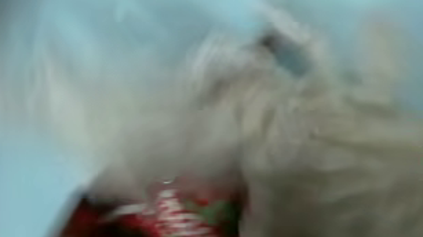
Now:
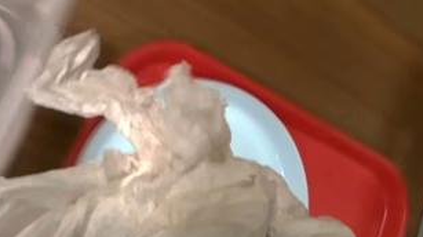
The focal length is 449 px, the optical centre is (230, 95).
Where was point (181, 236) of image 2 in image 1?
moved
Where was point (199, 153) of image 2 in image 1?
moved
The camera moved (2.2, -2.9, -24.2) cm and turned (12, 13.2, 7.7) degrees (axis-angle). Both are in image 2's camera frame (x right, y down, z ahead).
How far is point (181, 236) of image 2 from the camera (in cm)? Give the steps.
In image 1: it moved, so can't triangulate
Depth ≈ 7.6 cm
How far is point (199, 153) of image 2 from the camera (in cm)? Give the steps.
In image 1: it moved, so can't triangulate
Depth ≈ 8.9 cm
